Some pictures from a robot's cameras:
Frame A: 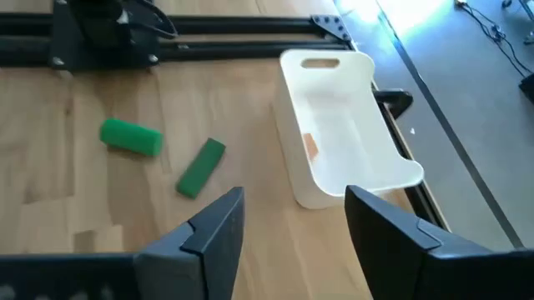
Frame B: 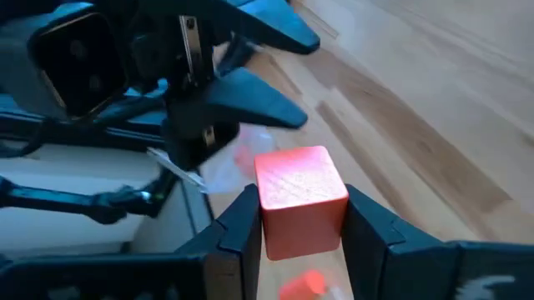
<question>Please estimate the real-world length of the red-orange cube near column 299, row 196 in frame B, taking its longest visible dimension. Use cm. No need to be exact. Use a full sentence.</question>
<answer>The estimated length of the red-orange cube near column 299, row 196 in frame B is 4 centimeters.</answer>
